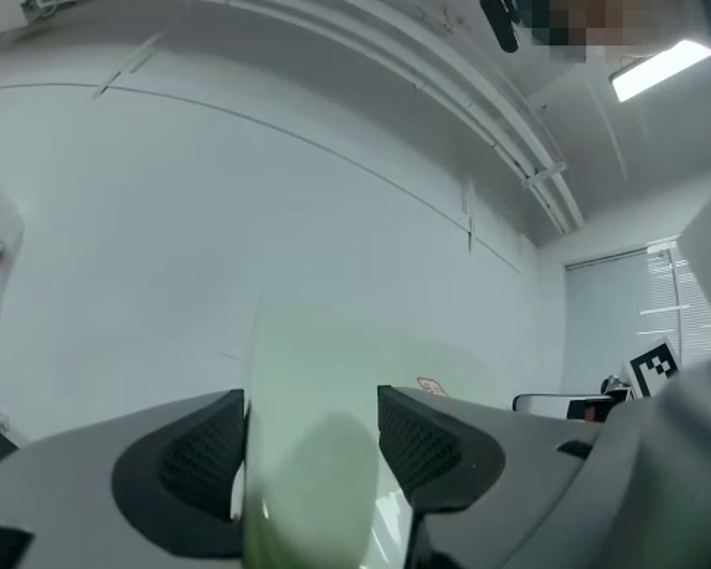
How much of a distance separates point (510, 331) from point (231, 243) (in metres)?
2.12

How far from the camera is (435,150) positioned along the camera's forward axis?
1.60 metres

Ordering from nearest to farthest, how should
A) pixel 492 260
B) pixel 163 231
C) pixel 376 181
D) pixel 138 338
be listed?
pixel 138 338
pixel 163 231
pixel 376 181
pixel 492 260

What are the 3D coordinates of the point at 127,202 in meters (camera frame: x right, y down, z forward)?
(-0.901, -0.339, 0.570)

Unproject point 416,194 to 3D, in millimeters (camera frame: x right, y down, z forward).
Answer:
(397, -561, 1357)

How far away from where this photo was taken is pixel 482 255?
163.5 cm

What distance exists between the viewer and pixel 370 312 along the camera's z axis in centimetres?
105.9

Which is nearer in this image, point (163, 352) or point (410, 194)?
point (163, 352)

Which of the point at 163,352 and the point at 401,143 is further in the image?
the point at 401,143

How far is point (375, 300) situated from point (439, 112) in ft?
5.67

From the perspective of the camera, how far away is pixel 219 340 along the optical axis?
71.4 cm

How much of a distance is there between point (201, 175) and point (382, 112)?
132.9 cm

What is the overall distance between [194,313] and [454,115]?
74.13 inches

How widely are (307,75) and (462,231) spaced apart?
1506mm

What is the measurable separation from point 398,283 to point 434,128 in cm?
149.8

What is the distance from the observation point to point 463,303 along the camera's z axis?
1.43 meters

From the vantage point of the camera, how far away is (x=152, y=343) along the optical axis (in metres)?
0.58

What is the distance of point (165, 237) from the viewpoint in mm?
649

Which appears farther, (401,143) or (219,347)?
(401,143)

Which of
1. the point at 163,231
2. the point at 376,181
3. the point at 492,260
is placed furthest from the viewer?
the point at 492,260

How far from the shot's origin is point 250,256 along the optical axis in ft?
2.67

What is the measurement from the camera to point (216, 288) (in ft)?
2.40

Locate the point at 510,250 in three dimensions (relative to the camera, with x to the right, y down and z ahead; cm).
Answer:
(145.3, -30.2, 192.2)
